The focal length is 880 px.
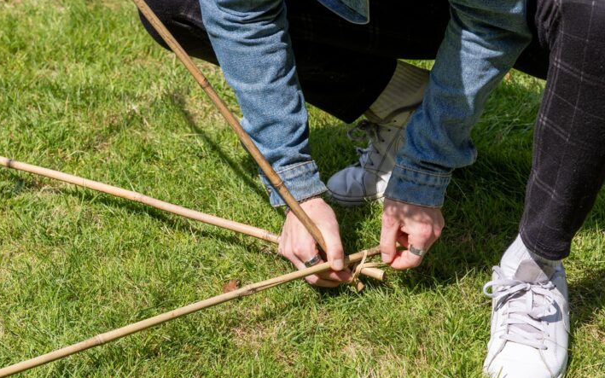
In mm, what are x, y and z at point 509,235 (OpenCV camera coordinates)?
(497, 113, 2149)

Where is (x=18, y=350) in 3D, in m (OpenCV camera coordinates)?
(-0.60, 0.34, 1.81)

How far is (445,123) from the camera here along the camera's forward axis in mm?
1691

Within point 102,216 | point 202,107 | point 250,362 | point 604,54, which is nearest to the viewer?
point 604,54

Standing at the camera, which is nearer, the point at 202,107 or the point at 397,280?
the point at 397,280

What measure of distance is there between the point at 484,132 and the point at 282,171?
821mm

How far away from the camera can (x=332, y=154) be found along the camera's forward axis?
7.85ft

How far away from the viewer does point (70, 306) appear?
1.91m

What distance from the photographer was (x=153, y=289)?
196 centimetres

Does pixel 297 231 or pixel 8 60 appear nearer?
pixel 297 231

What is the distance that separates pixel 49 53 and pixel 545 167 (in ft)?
5.64

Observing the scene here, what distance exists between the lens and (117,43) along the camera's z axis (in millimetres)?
2789

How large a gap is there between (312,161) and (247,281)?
0.36 metres

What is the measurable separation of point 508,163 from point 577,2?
0.84 m

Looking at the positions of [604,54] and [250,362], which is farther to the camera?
[250,362]

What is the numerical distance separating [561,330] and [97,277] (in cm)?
101

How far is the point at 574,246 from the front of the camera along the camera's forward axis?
209 centimetres

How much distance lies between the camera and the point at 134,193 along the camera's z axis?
207cm

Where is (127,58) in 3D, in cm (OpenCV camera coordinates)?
(-55, -41, 275)

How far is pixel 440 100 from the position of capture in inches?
65.9

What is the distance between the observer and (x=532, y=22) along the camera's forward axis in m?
1.68

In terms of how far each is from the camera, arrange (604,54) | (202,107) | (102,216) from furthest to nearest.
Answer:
(202,107) → (102,216) → (604,54)

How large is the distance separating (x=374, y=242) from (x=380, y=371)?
41cm
